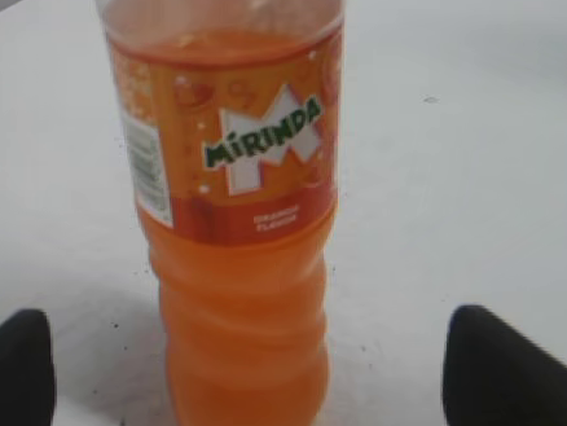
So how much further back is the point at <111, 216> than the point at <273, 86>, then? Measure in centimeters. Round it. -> about 19 centimeters
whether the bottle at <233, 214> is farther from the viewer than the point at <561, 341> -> no
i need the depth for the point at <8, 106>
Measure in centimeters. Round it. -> about 41 centimeters
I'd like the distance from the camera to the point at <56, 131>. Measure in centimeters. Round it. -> about 39 centimeters
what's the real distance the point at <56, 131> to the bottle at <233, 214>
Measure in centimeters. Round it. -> about 27 centimeters
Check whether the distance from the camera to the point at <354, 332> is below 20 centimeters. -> no
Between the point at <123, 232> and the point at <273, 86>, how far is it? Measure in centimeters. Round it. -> about 20 centimeters
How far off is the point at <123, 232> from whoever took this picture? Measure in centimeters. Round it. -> about 32 centimeters
